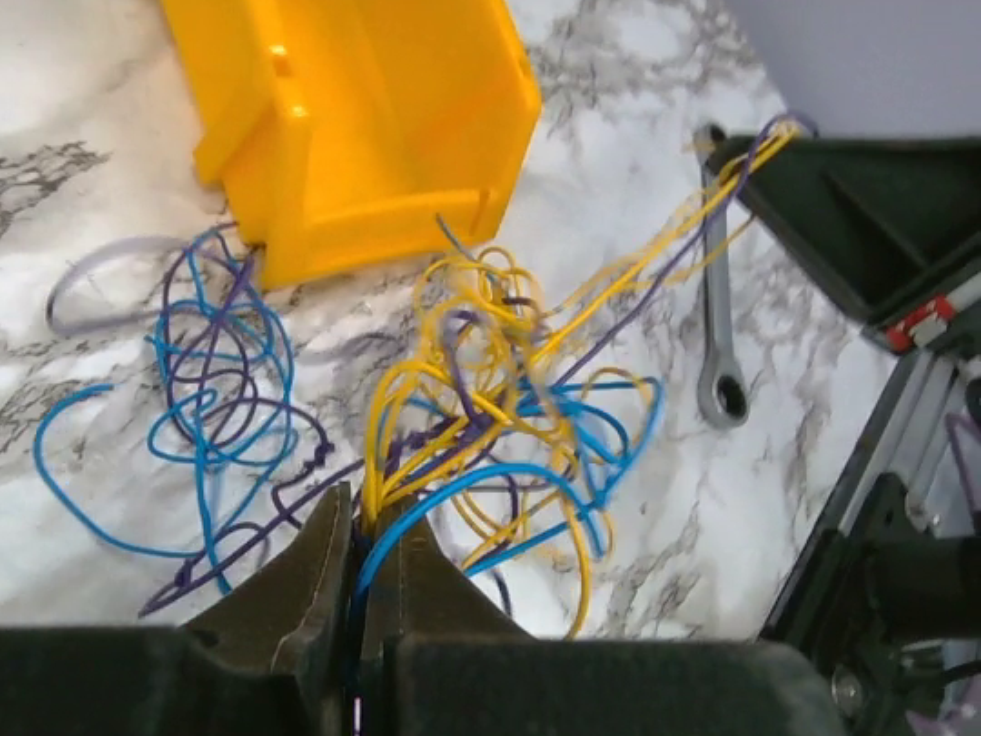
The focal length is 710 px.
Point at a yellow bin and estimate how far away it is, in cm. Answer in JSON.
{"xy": [369, 104], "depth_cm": 33.5}
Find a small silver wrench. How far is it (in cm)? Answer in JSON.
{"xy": [720, 380], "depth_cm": 43.3}
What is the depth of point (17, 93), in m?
0.256
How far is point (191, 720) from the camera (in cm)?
3.8
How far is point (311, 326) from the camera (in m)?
0.297
